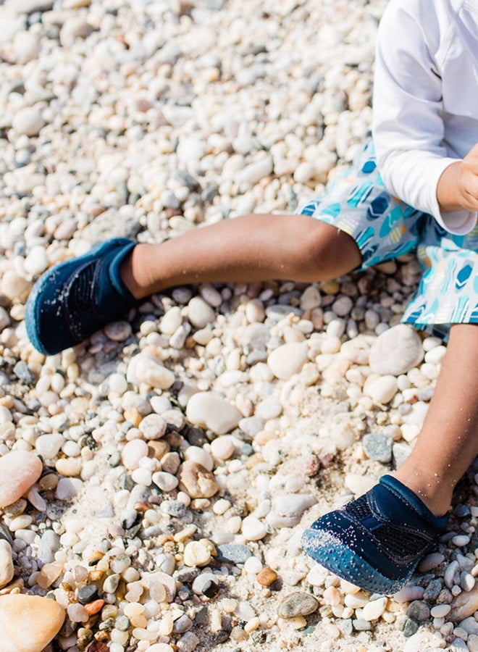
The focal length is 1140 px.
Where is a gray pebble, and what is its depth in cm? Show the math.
Position in the image: (298, 605)
Endpoints: (278, 611), (317, 600)
Span in pixels = √((317 - 278)² + (611 - 600)²) = 41 px
Actual span ≈ 3.4 cm
Depth = focal length · actual span / span in pixels = 1140 · 3.4 / 41 = 94.5 cm
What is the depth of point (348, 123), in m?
1.250
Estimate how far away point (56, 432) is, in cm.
109.1
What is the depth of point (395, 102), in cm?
102.9
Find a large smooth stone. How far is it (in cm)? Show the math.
Position in the image: (212, 412)
Endpoints: (187, 402), (238, 422)
Span in pixels = √((238 - 187)² + (422 - 402)²) = 55 px
Actual span ≈ 5.2 cm
Depth = focal length · actual span / span in pixels = 1140 · 5.2 / 55 = 107.8 cm
